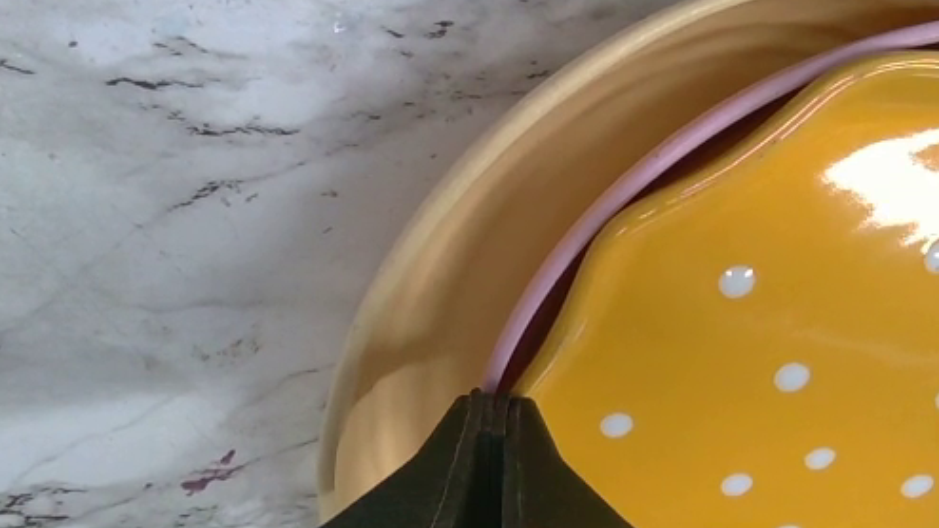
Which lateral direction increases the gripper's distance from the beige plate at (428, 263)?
Right
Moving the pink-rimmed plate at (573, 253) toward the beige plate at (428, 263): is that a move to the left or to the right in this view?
Left
